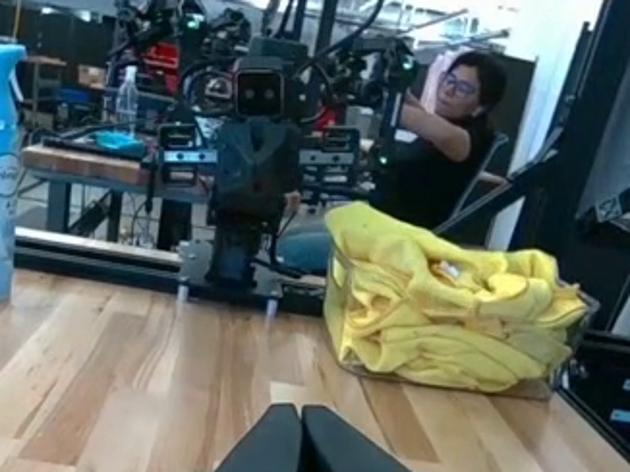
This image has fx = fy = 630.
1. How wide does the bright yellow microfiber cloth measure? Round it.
14 centimetres
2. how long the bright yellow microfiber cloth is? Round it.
24 centimetres
